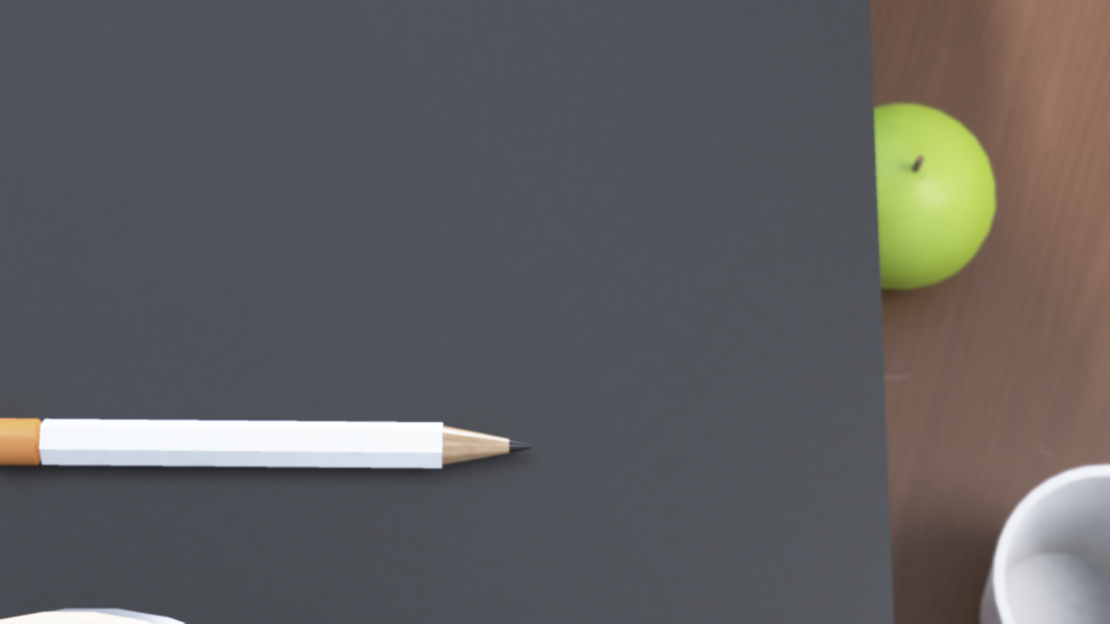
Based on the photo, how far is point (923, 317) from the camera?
2.750 ft

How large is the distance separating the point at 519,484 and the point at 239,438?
48 millimetres

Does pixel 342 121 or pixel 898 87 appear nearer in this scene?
pixel 342 121

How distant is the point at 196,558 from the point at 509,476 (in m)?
0.054

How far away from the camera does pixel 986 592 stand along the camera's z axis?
0.779 m

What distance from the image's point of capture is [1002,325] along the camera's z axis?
0.838 meters

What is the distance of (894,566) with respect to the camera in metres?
0.815

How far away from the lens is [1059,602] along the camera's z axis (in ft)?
2.654

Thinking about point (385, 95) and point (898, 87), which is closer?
point (385, 95)

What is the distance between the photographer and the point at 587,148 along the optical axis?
43.6 cm

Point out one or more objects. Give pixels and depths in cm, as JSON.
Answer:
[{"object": "pencil", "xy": [244, 444], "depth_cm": 41.2}]

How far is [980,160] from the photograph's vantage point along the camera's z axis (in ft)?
2.638

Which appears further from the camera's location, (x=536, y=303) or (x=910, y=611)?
(x=910, y=611)

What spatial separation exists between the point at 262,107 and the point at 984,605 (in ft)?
1.366

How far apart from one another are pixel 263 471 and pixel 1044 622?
447 mm

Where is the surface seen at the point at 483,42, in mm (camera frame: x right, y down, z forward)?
(-13, -48, 441)

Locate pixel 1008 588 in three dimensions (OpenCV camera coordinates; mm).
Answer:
(148, 90, 810)

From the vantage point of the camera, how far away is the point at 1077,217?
0.849 meters
